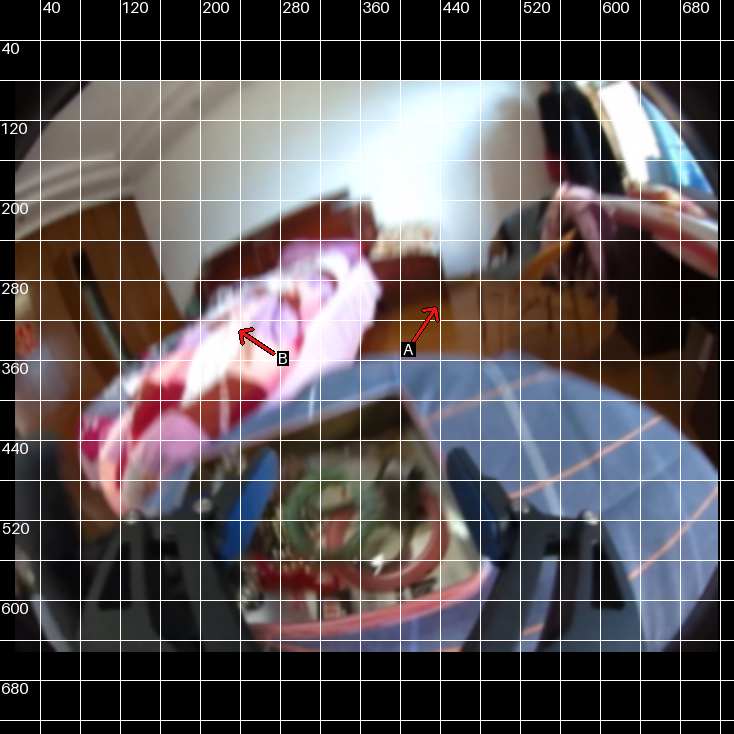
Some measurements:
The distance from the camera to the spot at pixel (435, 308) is 1.88 meters.
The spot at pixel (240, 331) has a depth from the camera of 0.79 meters.
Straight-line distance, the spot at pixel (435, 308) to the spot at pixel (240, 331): 1.49 meters.
